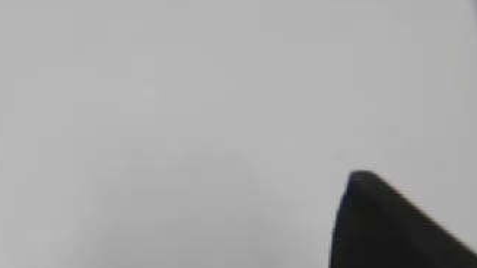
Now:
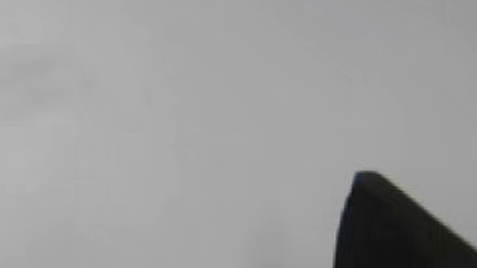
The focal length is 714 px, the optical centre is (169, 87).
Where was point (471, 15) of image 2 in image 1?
out of view
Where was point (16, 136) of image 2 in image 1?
out of view
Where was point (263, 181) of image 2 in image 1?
out of view
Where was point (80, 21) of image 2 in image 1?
out of view
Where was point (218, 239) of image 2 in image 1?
out of view
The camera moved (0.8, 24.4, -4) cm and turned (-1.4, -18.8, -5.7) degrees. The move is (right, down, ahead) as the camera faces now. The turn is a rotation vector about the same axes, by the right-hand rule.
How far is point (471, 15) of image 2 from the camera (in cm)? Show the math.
Same point in image 1: out of view, so can't triangulate
Estimated depth ≈ 34.7 cm
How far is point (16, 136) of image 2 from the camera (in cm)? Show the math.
Same point in image 1: out of view, so can't triangulate
Estimated depth ≈ 33.9 cm
